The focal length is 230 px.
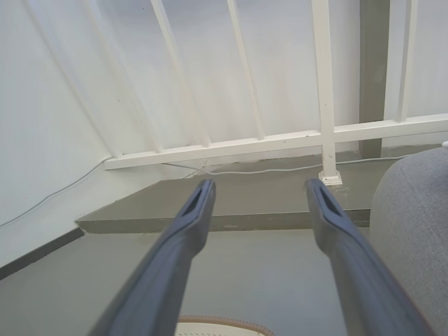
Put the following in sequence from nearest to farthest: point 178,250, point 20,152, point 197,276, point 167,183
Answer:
point 178,250 < point 197,276 < point 20,152 < point 167,183

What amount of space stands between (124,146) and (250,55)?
620 millimetres

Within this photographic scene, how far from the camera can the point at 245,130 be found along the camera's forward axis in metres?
1.010

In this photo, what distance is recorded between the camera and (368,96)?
737 mm

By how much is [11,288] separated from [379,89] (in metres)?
1.496

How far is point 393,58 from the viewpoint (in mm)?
668

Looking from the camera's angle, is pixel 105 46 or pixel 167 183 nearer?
pixel 105 46

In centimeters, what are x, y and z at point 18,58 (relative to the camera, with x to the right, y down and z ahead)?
(-64.4, -34.2, 75.7)

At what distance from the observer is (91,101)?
87.0cm

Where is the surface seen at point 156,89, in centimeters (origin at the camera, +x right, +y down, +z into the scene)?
(-28.6, -33.8, 101.5)

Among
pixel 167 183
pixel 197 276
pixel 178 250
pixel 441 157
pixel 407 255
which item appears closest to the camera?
pixel 178 250

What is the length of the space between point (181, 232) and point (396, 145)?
99.7cm

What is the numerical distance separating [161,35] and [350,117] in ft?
2.630

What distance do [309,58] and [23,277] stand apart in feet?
4.415

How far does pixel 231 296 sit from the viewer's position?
1.954ft

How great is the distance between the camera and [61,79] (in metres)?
0.824

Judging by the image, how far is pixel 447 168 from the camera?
0.295 m

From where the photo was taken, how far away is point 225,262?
0.692 m

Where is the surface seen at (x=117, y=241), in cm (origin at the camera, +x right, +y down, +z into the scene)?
(-41.1, 28.6, 93.8)

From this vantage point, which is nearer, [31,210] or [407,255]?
[407,255]

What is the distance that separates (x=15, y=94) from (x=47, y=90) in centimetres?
8.9

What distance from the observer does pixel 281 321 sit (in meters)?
0.506

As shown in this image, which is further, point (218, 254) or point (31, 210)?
point (31, 210)
